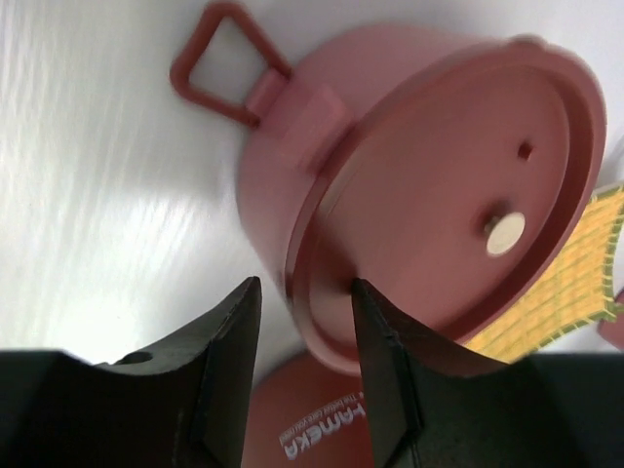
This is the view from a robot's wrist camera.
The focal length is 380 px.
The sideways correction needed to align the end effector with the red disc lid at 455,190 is 2.2 inches to the right.
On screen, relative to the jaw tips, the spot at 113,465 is lower.
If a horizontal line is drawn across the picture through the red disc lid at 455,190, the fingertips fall below it.
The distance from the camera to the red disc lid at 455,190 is 5.6 inches.
